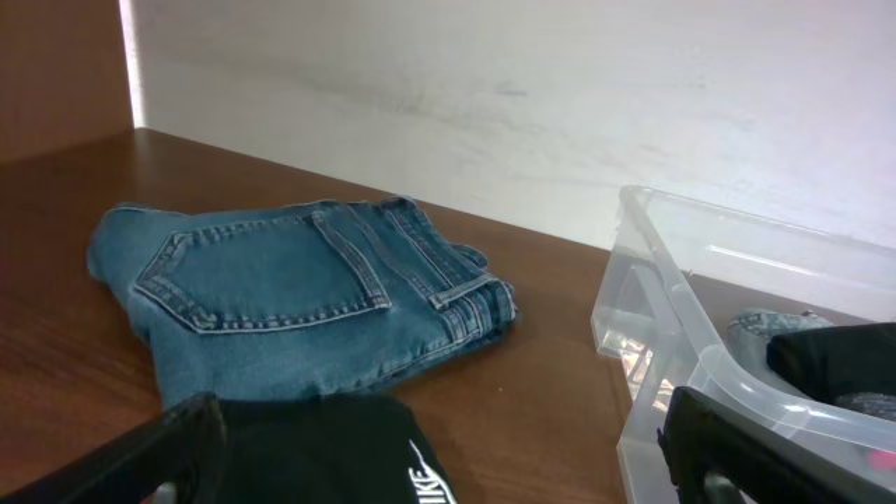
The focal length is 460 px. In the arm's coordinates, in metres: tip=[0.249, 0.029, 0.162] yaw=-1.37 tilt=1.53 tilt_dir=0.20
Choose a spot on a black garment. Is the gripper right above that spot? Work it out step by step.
Black garment: at (338, 450)
Where the gripper would land: below the picture
Gap right in the picture ≈ -0.030 m
Gap up in the picture ≈ 0.084 m
Picture right, in the arm's axes = (cos(yaw), sin(yaw)) = (cos(-1.37), sin(-1.37)) = (0.199, -0.980)
Picture up, in the arm's axes = (-sin(yaw), cos(yaw)) = (0.980, 0.199)
Move = gap right * picture right + gap up * picture up = -0.030 * (0.199, -0.980) + 0.084 * (0.980, 0.199) = (0.076, 0.046) m
New position = tip + move = (0.249, 0.029) + (0.076, 0.046) = (0.325, 0.075) m
Distance to move = sqrt(0.076^2 + 0.046^2) = 0.089 m
Lined up (within 0.02 m)? 0.089 >= 0.02, so no
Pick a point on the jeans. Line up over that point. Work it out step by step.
Jeans: at (303, 301)
Where the gripper would land: below the picture
Gap right in the picture ≈ -0.078 m
Gap up in the picture ≈ 0.189 m
Picture right, in the arm's axes = (cos(yaw), sin(yaw)) = (cos(-1.37), sin(-1.37)) = (0.199, -0.980)
Picture up, in the arm's axes = (-sin(yaw), cos(yaw)) = (0.980, 0.199)
Move = gap right * picture right + gap up * picture up = -0.078 * (0.199, -0.980) + 0.189 * (0.980, 0.199) = (0.170, 0.114) m
New position = tip + move = (0.249, 0.029) + (0.170, 0.114) = (0.419, 0.143) m
Distance to move = sqrt(0.170^2 + 0.114^2) = 0.205 m
Lined up before the move (within 0.02 m)? 0.205 >= 0.02, so no
